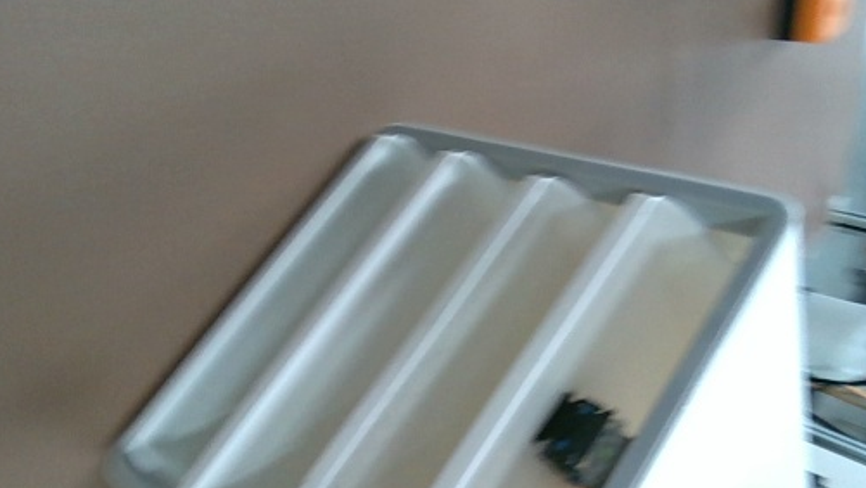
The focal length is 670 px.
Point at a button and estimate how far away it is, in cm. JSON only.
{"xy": [579, 442], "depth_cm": 32.7}
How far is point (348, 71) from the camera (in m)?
0.427
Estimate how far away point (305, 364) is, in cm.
37.8
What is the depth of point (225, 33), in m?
0.361
